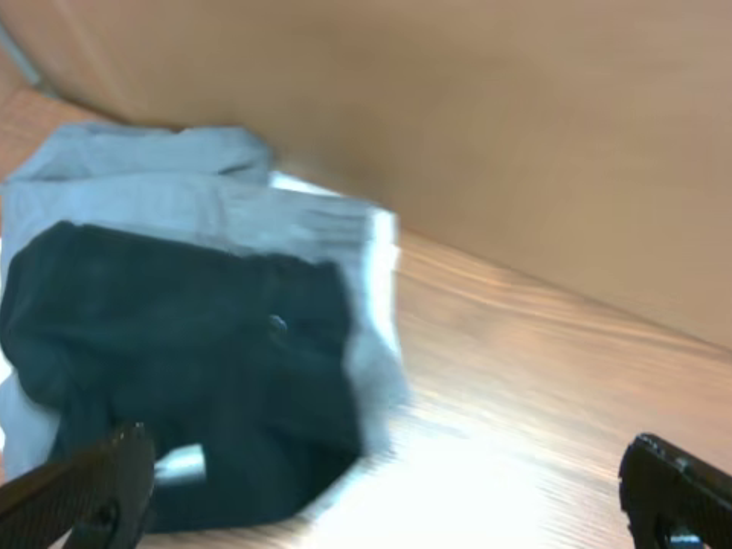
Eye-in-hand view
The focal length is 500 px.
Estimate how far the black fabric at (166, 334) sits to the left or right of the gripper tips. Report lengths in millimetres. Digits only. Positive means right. -134
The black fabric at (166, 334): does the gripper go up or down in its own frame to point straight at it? down
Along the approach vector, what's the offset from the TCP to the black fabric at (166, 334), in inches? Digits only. 7.1
